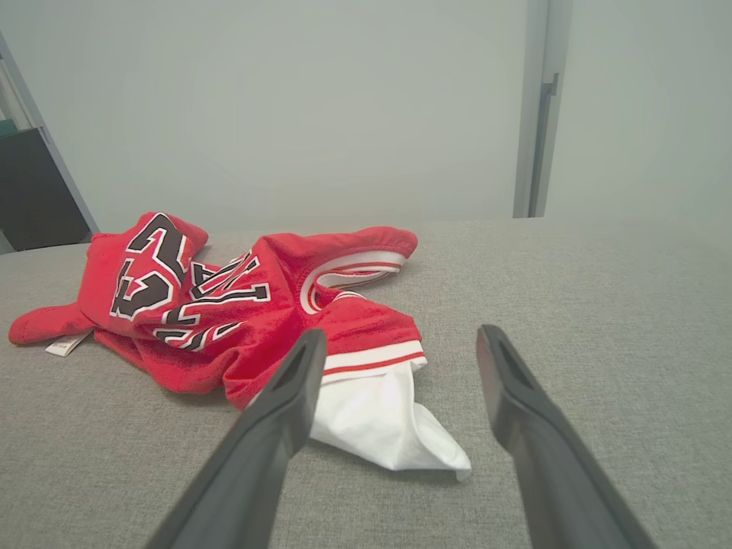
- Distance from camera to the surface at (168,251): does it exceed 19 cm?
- yes
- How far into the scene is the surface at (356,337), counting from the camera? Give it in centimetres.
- 22.0 cm
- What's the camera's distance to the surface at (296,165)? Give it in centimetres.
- 79.3 cm
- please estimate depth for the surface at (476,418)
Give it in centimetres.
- 20.7 cm
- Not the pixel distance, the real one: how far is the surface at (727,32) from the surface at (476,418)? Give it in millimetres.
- 788 mm
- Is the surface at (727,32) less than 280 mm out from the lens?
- no
